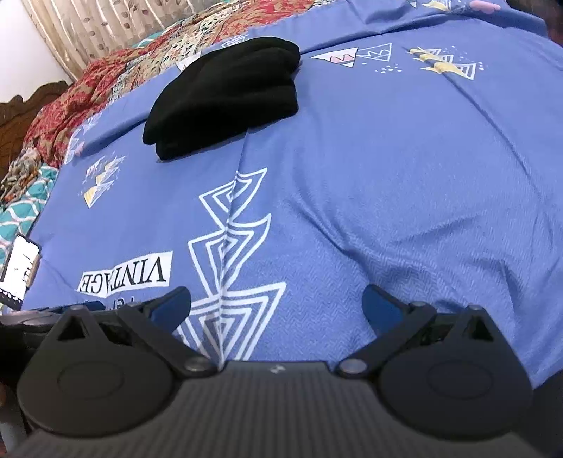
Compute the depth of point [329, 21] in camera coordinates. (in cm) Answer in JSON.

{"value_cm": 40.6}

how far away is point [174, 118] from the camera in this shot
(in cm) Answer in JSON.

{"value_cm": 29.2}

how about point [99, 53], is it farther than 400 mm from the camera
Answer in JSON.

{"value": true}

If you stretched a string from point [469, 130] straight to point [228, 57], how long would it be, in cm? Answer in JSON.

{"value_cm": 31.8}

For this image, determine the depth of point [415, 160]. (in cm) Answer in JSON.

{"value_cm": 17.4}

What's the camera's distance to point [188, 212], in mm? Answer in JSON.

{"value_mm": 255}

